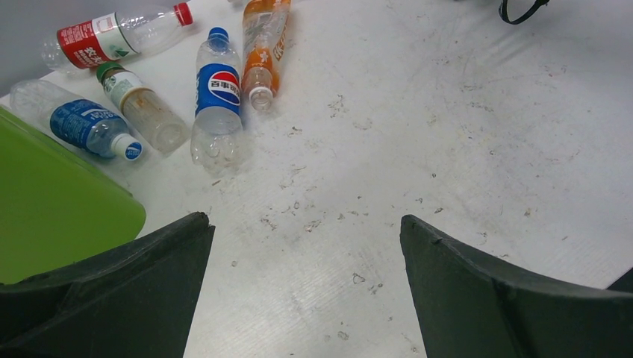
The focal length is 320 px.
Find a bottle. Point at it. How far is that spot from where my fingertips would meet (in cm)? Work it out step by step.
Where the fingertips would meet: at (303, 219), depth ≈ 14.9 cm
Bottle: at (119, 35), depth ≈ 47.8 cm
Forward = object depth - fingertip depth = 47.8 - 14.9 = 32.9 cm
Right of the fingertips ≈ -28.7 cm
Down from the fingertips ≈ -23.8 cm
Straight-line distance = √(forward² + right² + down²) = √(32.9² + (-28.7)² + (-23.8)²) = 49.7 cm
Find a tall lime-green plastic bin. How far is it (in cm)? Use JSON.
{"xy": [71, 215], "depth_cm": 30.8}
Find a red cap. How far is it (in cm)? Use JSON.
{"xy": [185, 16], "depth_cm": 50.3}
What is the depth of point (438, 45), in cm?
46.7
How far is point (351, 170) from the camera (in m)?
0.405
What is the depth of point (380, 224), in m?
0.374
